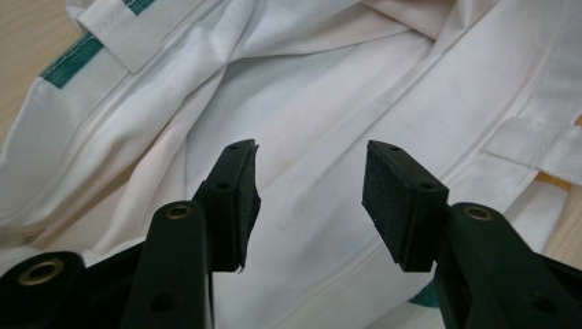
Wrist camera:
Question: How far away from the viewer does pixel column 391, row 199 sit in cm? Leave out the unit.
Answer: 9.0

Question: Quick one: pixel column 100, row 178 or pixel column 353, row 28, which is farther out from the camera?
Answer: pixel column 353, row 28

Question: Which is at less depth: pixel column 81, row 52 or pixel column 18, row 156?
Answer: pixel column 18, row 156

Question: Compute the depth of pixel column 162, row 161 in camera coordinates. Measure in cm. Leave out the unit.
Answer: 16.5

